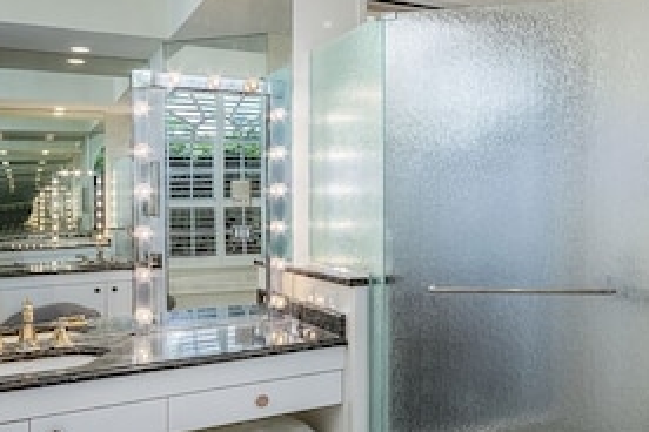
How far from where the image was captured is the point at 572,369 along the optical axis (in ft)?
7.32

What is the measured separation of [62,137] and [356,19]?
4.15 feet

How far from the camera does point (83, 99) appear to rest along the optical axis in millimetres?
2659

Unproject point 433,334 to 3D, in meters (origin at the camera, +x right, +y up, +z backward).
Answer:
(0.39, -0.41, -2.41)

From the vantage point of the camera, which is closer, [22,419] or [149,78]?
[22,419]

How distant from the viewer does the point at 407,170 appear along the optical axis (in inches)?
96.5

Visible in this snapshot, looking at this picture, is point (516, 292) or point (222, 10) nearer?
point (516, 292)

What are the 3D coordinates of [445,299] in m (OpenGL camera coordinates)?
(0.43, -0.29, -2.40)

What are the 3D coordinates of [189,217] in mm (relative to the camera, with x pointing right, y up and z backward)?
(-495, -7, -2893)

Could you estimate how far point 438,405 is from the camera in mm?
2394

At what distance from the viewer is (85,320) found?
108 inches

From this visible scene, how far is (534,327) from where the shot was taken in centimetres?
228

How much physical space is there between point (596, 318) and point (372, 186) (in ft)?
3.00

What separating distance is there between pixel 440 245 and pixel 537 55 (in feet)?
2.39

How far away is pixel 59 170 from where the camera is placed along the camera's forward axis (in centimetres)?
263

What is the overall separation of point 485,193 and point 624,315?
0.62m

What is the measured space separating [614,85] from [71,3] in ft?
6.20

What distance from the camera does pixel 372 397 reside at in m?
2.50

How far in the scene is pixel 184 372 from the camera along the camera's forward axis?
2.33 m

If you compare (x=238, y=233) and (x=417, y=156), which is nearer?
(x=417, y=156)

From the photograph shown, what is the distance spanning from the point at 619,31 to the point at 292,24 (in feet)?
4.54
